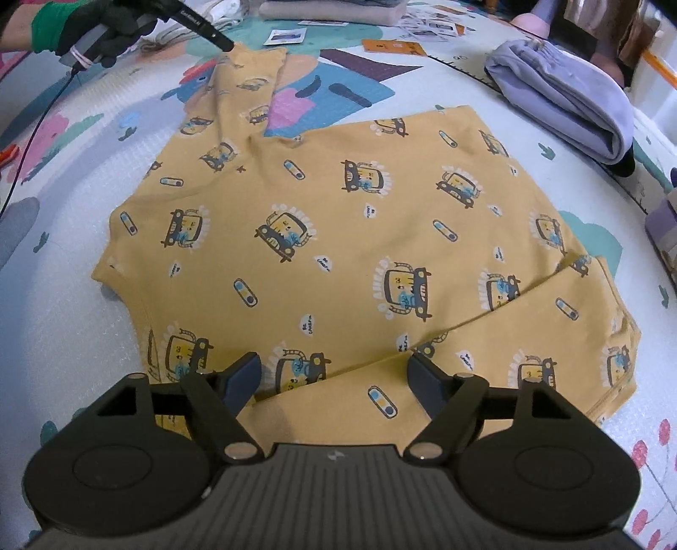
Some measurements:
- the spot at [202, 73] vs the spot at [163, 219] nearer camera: The spot at [163, 219].
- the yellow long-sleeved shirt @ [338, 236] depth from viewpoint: 19.2 cm.
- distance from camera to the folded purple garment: 22.3 cm.
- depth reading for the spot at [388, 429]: 14.3 cm.
